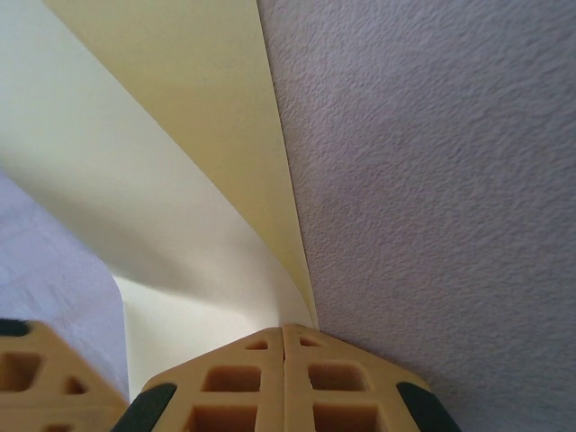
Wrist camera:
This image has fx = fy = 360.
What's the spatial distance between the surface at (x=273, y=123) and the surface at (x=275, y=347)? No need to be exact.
5 cm.
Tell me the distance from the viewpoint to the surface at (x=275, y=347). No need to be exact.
8 cm.
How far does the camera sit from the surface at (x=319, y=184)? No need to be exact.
7 cm.
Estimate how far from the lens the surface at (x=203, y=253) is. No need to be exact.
9 cm.
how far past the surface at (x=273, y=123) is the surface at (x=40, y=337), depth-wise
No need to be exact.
3 cm.
